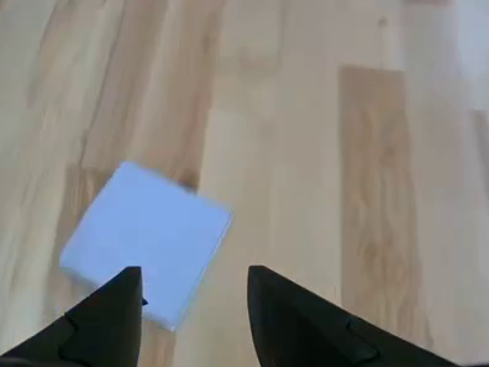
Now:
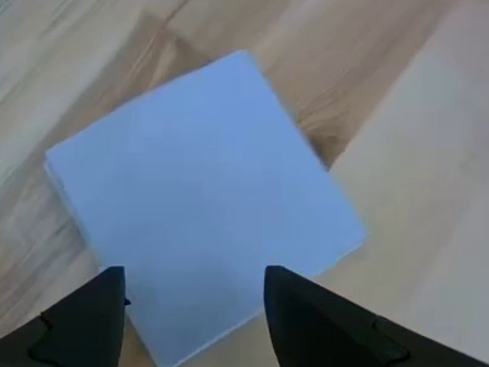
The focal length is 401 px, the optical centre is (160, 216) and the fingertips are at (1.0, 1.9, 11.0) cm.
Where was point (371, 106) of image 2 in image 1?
[201, 150]
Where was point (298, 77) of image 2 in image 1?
[158, 153]
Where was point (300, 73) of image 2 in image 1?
[159, 154]
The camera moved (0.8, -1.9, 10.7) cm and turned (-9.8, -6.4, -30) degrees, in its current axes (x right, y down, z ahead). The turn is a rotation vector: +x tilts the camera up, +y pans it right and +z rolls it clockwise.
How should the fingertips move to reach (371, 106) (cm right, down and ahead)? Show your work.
In image 1: (201, 150)
Lens distortion: small
With the camera's turn undone = (201, 150) rotated by (9.8, 6.4, 30) degrees = (295, 121)
Disparity in x = 295 - 371 = -76 px
Pixels from centre = 295 - 160 = 135 px
Depth = (focal length * move right - pixels from centre * move ahead) / disparity = (401 * 0.8 - 135 * 10.7) / (-76) = (320.8 - 1444.5) / (-76) = -1123.7 / (-76) = 14.8 cm
Right of the camera = (x - centre x) * depth / focal length = (371 - 160) * 14.8 / 401 = 7.8 cm
Down from the camera = (y - centre y) * depth / focal length = (106 - 216) * 14.8 / 401 = -4.1 cm
From the fingertips = (right, down, depth) - fingertips = (7.8, -4.1, 14.8) - (1.0, 1.9, 11.0) = (6.8, -6.0, 3.8) cm
Is that point where the fingertips would close? no
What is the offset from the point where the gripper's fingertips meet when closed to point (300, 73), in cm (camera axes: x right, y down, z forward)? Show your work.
In image 1: (159, 154)
Lens distortion: small
With the camera's turn undone = (159, 154) rotated by (9.8, 6.4, 30) degrees = (254, 103)
Disparity in x = 254 - 300 = -46 px
Pixels from centre = 254 - 160 = 94 px
Depth = (focal length * move right - pixels from centre * move ahead) / disparity = (401 * 0.8 - 94 * 10.7) / (-46) = (320.8 - 1005.8) / (-46) = -685 / (-46) = 14.9 cm
Right of the camera = (x - centre x) * depth / focal length = (300 - 160) * 14.9 / 401 = 5.2 cm
Down from the camera = (y - centre y) * depth / focal length = (73 - 216) * 14.9 / 401 = -5.3 cm
From the fingertips = (right, down, depth) - fingertips = (5.2, -5.3, 14.9) - (1.0, 1.9, 11.0) = (4.2, -7.2, 3.9) cm
Is that point where the fingertips would close? no
